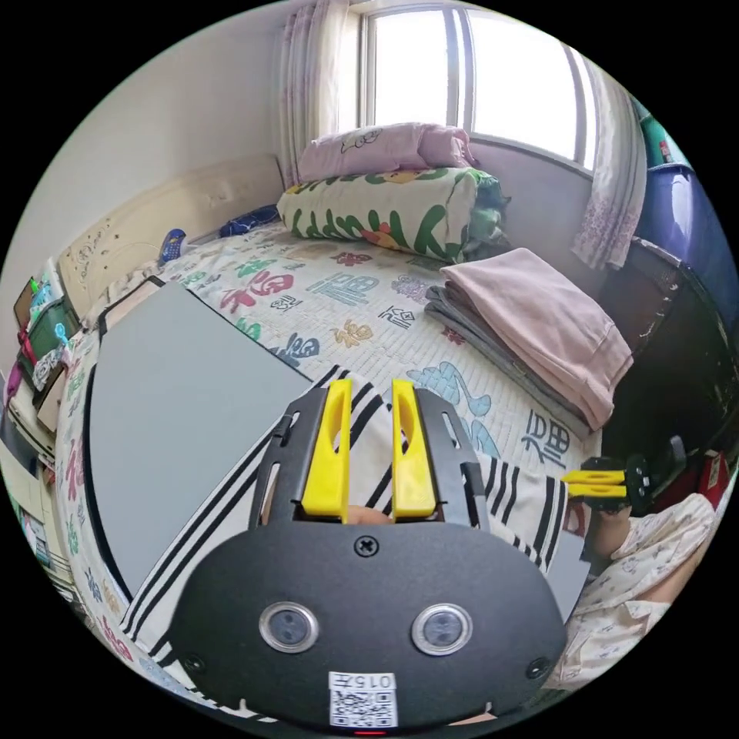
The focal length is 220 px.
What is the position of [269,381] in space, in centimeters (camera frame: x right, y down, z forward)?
(-15.5, 0.7, 30.4)

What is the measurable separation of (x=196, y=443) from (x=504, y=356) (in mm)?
508

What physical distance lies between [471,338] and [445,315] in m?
0.076

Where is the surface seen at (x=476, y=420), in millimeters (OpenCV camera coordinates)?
(148, 63, 286)

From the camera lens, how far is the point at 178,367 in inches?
12.87

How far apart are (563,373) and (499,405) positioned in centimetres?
12.2

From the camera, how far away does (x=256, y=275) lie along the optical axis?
59.2 cm

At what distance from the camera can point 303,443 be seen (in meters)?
0.080

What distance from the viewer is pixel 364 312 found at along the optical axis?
1.452ft

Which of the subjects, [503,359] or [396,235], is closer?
[503,359]

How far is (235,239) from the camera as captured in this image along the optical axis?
3.373ft

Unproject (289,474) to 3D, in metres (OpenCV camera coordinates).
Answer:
(-0.030, 0.034, 0.068)

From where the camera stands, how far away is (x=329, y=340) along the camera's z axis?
381 millimetres

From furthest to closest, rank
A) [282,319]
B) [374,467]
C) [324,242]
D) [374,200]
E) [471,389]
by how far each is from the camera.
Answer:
[324,242] → [374,200] → [282,319] → [471,389] → [374,467]

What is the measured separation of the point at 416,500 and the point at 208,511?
26.2cm

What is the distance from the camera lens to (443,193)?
47.2cm

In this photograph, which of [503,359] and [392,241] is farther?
[392,241]

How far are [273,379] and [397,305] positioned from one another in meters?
0.303

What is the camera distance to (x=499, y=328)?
13.41 inches

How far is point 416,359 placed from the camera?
356mm

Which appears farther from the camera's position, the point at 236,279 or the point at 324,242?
the point at 324,242

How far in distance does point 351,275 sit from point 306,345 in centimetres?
30.7

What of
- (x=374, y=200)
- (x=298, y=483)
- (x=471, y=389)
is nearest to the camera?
(x=298, y=483)
